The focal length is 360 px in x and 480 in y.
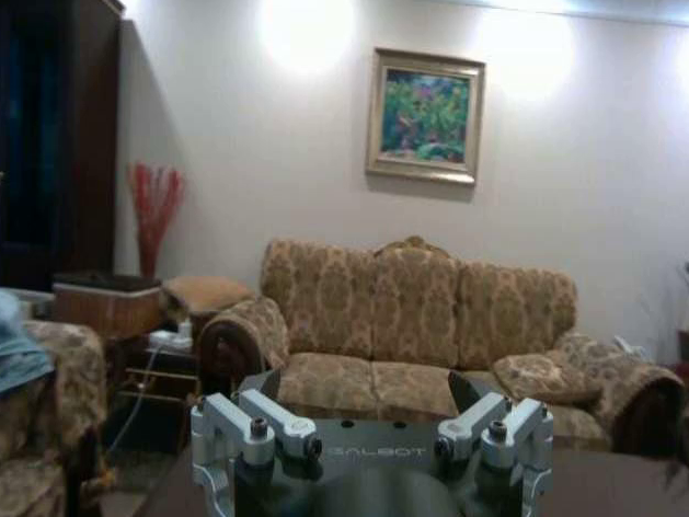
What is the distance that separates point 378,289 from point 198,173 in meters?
1.443

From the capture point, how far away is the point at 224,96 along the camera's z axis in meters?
2.574

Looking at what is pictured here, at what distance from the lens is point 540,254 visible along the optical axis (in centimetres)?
256.1

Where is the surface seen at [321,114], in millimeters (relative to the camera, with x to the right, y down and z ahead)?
(-167, -775, 2563)

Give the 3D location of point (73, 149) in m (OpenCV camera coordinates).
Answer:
(-1.686, -0.509, 2.220)

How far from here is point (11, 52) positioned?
2177 mm

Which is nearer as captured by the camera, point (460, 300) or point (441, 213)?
point (460, 300)

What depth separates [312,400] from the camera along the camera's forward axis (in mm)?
1672

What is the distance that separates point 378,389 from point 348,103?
1.542m

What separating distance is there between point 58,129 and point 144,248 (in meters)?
0.708

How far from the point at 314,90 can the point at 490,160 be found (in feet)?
4.305

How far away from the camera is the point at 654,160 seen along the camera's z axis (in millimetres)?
2526

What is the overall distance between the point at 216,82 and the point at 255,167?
0.535 m

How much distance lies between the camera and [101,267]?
2.508 meters

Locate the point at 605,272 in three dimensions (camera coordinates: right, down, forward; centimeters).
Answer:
(188.8, 7.5, 255.5)

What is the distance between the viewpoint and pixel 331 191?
2.574 metres

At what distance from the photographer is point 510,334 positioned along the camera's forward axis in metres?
2.203

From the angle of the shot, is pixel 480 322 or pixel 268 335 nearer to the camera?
pixel 268 335

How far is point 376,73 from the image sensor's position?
2.515 meters

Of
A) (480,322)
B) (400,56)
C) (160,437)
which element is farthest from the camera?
(400,56)

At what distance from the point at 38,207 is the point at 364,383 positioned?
7.101 ft

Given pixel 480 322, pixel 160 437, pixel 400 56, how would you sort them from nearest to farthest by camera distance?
pixel 160 437 → pixel 480 322 → pixel 400 56
